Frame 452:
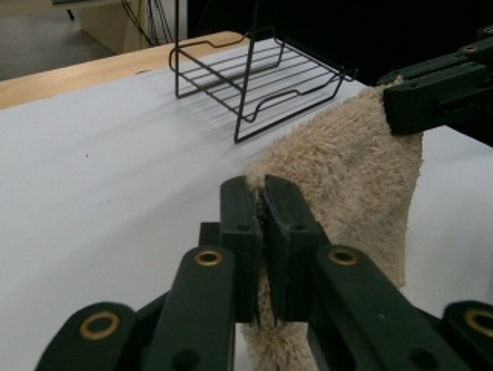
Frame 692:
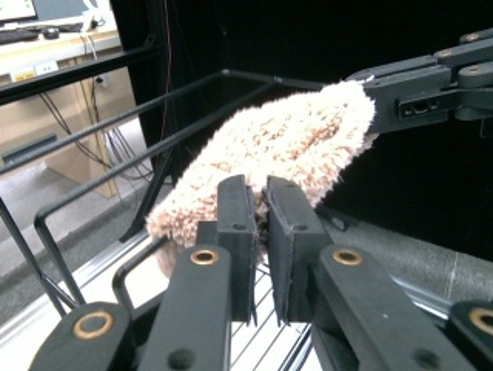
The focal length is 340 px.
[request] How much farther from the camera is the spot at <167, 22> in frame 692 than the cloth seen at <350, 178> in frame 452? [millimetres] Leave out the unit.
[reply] 975
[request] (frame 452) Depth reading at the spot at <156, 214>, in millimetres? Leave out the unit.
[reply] 276
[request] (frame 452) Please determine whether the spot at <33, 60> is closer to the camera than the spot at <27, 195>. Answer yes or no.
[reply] no
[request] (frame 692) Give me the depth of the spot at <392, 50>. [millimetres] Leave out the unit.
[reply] 990
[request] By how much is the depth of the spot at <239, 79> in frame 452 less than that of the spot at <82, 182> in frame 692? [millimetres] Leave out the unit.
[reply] 1209
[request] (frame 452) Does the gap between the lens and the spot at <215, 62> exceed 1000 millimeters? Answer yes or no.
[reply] no
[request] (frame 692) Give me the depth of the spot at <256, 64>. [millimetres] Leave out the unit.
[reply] 1234
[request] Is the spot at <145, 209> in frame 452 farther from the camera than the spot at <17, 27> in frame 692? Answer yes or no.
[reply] no
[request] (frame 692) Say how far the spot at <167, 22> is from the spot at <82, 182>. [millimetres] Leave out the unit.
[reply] 973
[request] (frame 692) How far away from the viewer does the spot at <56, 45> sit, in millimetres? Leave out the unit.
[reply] 1179
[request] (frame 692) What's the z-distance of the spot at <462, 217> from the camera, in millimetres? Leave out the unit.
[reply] 1141
